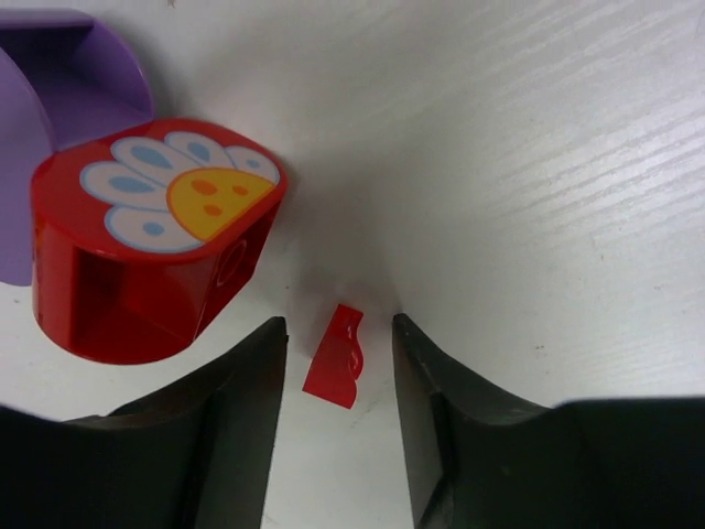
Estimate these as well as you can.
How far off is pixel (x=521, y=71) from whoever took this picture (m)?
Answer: 0.10 m
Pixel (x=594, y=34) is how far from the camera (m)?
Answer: 0.10 m
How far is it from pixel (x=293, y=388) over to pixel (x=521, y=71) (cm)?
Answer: 14 cm
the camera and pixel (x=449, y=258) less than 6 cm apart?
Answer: no
